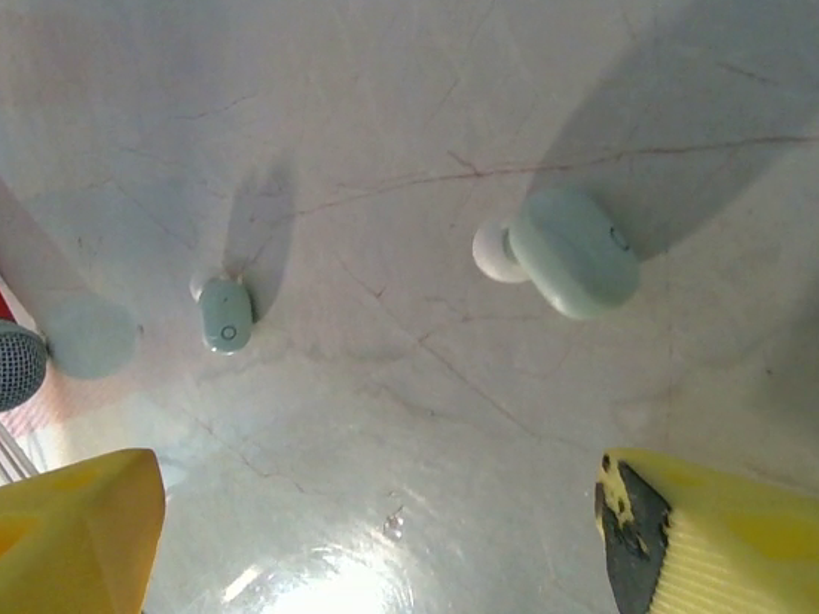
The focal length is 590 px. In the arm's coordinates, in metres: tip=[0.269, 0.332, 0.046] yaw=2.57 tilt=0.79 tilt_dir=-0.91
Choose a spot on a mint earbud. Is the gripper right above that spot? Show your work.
Mint earbud: at (571, 249)
Going straight down, the gripper lands at: (497, 405)
Offset right in the picture ≈ 0.019 m
Offset up in the picture ≈ 0.036 m
Picture right, in the arm's axes = (cos(yaw), sin(yaw)) = (cos(2.57), sin(2.57)) = (-0.841, 0.541)
Picture up, in the arm's axes = (-sin(yaw), cos(yaw)) = (-0.541, -0.841)
Move = offset right * picture right + offset up * picture up = 0.019 * (-0.841, 0.541) + 0.036 * (-0.541, -0.841) = (-0.035, -0.020) m
Target = tip + move = (0.269, 0.332) + (-0.035, -0.020) = (0.234, 0.312) m
Distance to move = sqrt((-0.035)^2 + (-0.020)^2) = 0.040 m
Lined up (within 0.02 m)? 0.040 >= 0.02, so no
